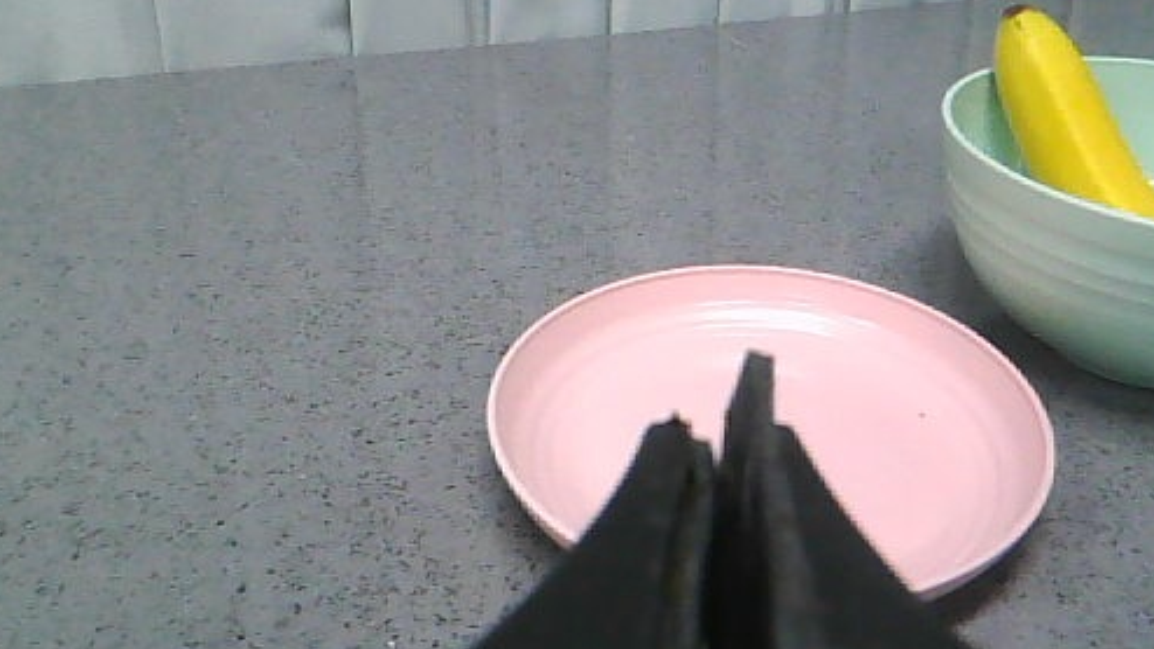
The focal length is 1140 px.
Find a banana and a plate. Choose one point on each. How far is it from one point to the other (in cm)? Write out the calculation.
Banana: pixel (1075, 150), depth ≈ 50.1 cm
Plate: pixel (914, 419), depth ≈ 43.3 cm
Offset in the image plane ≈ 13.4 cm
Depth offset = 50.1 - 43.3 = 6.8 cm
Straight-line distance = √(offset in the image plane² + depth offset²) = √(13.4² + 6.8²) = 15.0 cm
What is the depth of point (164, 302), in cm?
48.7
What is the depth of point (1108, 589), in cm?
36.4
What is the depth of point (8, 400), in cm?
42.0
